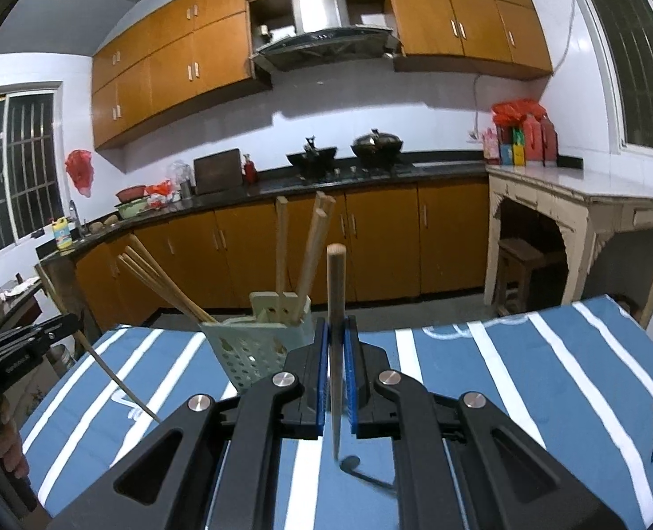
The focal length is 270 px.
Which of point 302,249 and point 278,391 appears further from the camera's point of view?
point 302,249

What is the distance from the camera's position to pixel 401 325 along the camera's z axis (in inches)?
56.39

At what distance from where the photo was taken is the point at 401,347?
0.418 meters

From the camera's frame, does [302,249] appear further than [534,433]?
Yes

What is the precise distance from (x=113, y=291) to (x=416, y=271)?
1932 millimetres

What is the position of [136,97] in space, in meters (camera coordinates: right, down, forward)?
(-1.459, -1.245, 1.409)

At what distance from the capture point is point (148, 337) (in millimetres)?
512

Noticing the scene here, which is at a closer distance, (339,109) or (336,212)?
(336,212)

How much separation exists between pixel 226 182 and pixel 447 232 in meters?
1.589

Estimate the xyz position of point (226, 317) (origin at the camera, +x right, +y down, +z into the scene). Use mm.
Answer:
(-693, 365, 1792)

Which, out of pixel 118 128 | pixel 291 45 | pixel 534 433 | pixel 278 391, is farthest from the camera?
pixel 118 128

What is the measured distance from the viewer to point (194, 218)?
1517 mm

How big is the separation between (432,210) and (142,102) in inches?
84.61

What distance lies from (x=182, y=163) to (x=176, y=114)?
1.415 feet

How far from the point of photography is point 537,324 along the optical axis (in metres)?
0.382

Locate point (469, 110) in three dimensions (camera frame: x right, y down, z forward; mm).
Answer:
(1028, -1118, 1554)

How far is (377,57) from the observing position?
1.496 meters

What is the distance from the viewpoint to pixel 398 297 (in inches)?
63.05

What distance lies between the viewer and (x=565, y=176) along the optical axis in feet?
2.589

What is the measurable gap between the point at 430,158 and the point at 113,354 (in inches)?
78.81

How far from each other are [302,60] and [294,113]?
41.2 centimetres

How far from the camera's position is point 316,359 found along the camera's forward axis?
90 mm

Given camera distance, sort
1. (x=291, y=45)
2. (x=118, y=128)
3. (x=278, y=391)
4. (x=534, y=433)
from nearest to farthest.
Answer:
1. (x=278, y=391)
2. (x=534, y=433)
3. (x=291, y=45)
4. (x=118, y=128)
